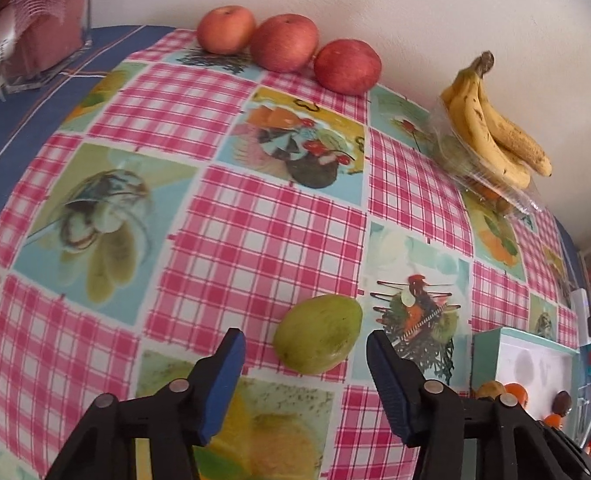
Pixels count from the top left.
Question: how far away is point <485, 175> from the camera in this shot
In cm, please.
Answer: 22.7

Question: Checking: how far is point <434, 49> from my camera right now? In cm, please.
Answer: 26.3

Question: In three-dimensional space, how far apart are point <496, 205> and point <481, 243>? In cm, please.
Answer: 10.0

